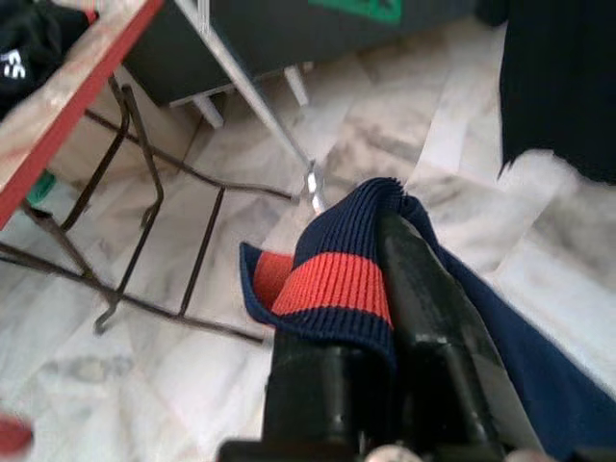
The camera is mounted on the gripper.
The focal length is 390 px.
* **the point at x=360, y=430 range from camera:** 64 mm.
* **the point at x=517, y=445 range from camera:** 62 mm.
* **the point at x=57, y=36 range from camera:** 500 mm.
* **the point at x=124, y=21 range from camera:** 512 mm.
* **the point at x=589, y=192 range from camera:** 887 mm.
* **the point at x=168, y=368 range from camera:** 1037 mm.
